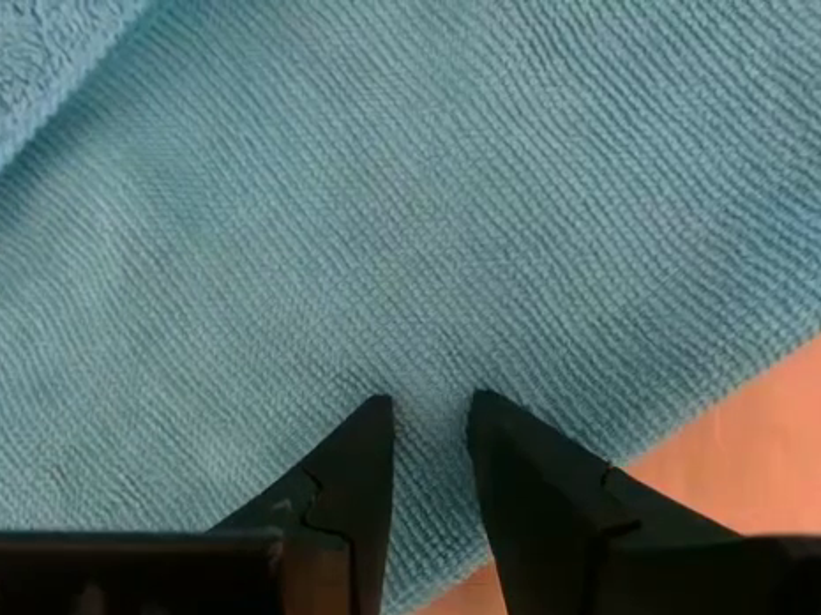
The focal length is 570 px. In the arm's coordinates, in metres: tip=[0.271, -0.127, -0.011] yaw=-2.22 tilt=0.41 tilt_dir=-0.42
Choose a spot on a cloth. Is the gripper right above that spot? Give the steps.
Cloth: at (428, 416)
Where the gripper would land: (432, 423)
Offset right in the image ≈ -0.001 m
Offset up in the image ≈ 0.003 m
Image right, in the arm's axes = (cos(yaw), sin(yaw)) = (cos(-2.22), sin(-2.22)) = (-0.605, -0.797)
Image up, in the arm's axes = (-sin(yaw), cos(yaw)) = (0.797, -0.605)
Move = offset right × image right + offset up × image up = -0.001 × (-0.605, -0.797) + 0.003 × (0.797, -0.605) = (0.003, -0.001) m
Goal = tip + move = (0.271, -0.127) + (0.003, -0.001) = (0.274, -0.128) m
Distance to move = √(0.003² + (-0.001)²) = 0.003 m
Lined up (within 0.02 m)? 0.003 < 0.02, so yes
